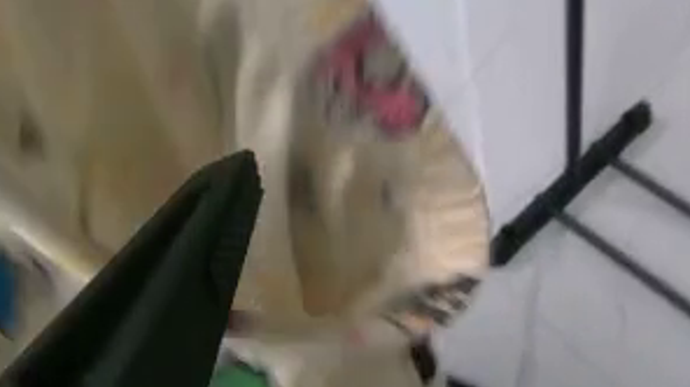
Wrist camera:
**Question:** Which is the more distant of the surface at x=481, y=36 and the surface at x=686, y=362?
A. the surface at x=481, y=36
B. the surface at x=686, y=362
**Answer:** A.

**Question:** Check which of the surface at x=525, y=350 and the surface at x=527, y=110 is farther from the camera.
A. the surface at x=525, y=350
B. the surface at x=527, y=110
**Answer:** B.

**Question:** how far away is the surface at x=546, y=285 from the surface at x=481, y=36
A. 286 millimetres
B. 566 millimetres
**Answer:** B.

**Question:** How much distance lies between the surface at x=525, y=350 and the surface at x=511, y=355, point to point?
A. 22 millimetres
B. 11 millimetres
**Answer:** A.

